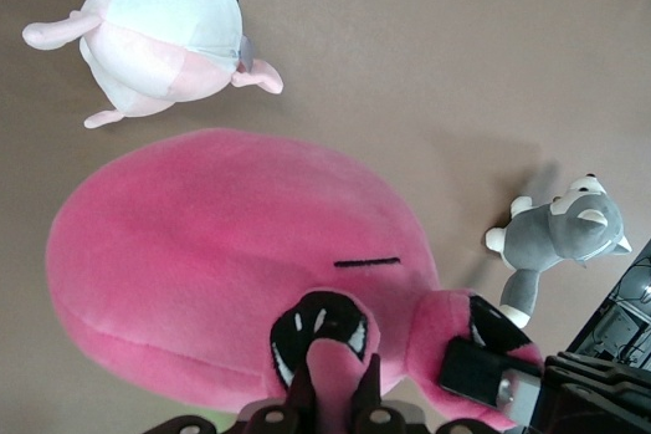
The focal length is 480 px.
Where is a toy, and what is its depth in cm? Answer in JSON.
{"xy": [218, 249], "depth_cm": 18.9}
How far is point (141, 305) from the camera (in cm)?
18.2
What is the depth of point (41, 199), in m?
0.456
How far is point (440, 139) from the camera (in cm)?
67.1
